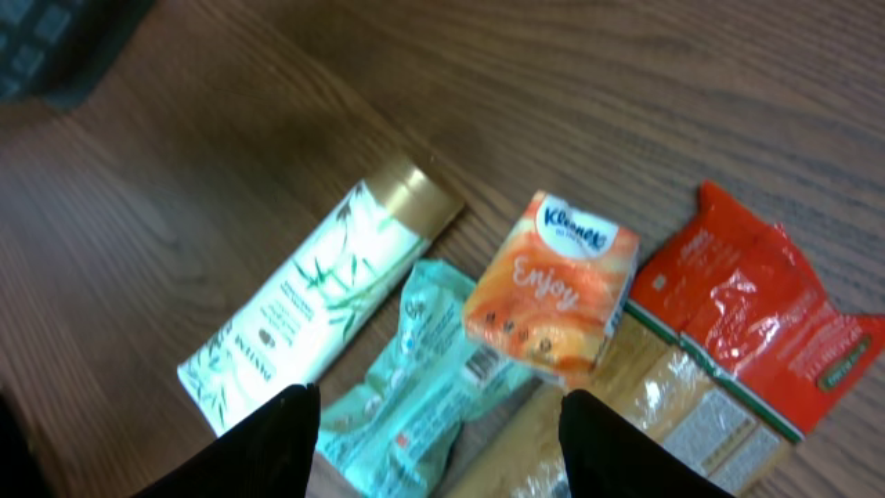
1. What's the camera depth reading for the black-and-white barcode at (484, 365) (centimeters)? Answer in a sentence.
That's 21.0 cm.
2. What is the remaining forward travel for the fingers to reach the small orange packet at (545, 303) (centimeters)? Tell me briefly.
Around 9.1 cm forward.
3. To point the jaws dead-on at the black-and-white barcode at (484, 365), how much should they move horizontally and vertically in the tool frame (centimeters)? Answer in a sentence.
It's 2.1 cm right and 6.7 cm down.
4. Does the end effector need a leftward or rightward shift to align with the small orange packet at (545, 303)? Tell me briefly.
Hmm, right.
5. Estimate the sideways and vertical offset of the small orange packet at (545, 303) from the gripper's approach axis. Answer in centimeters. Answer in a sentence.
Move the gripper 4.5 cm right and 2.9 cm down.
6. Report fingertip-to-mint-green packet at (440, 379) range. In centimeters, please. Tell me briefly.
12.1 cm in a straight line.
